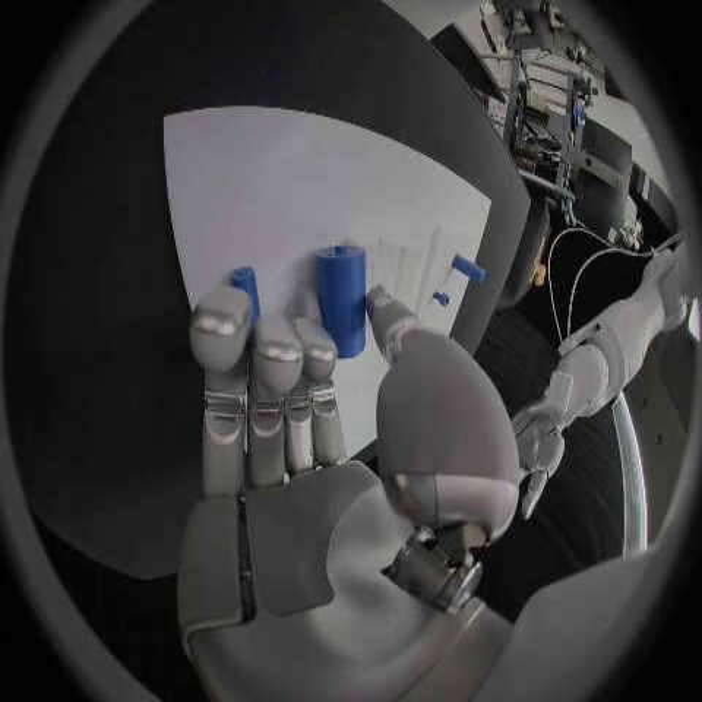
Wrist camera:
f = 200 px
Give the depth of the point at (375, 223) relative to the camera. Roughly is fine. Write numbers in words.
one hundred thirty-nine millimetres
Who is nearer to the camera, the point at (445, 205) or the point at (367, 375)?
the point at (445, 205)
Which is farther away in this picture, the point at (454, 225) or the point at (423, 158)?
the point at (454, 225)
Check if the point at (309, 221) is closer to camera than the point at (198, 275).
nope
